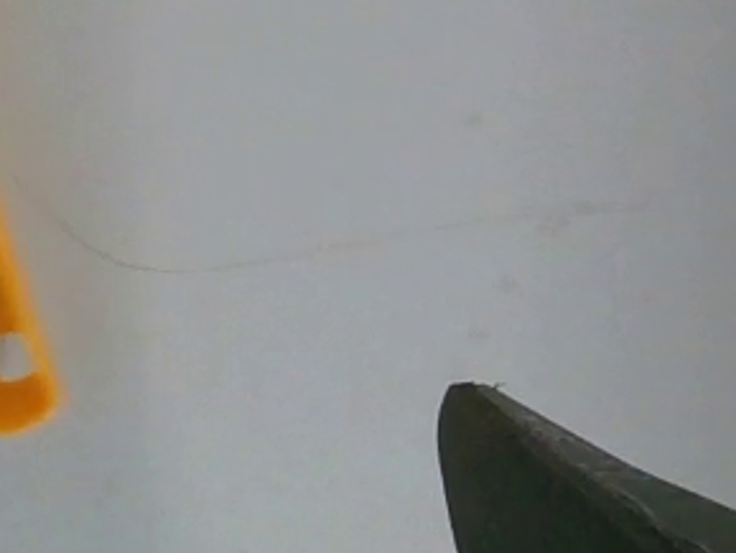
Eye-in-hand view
What's the depth to the point at <146, 350> (centimetres)? Number only.
=> 29
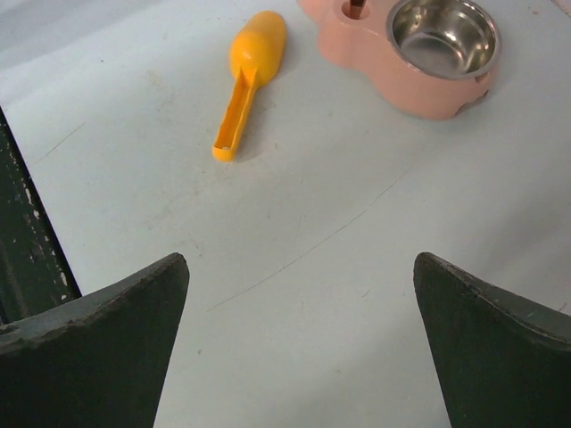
What's the depth to the point at <483, 374> (centimetres)? Number only.
=> 9
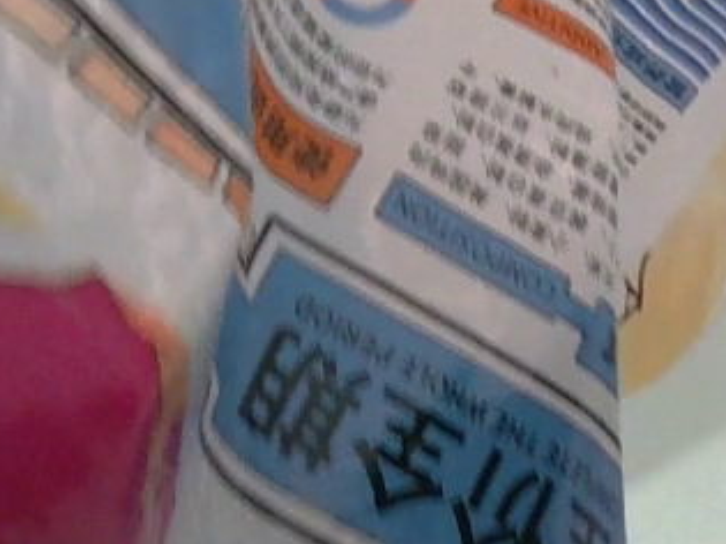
What's the depth to the point at <86, 72> (centimetres)? Number only.
=> 9
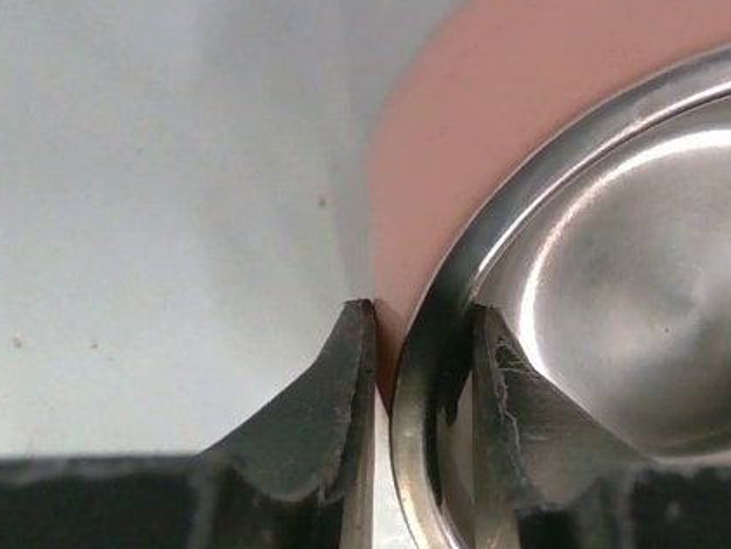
What's the depth to the point at <490, 112> (centimetres)? Number only.
=> 15
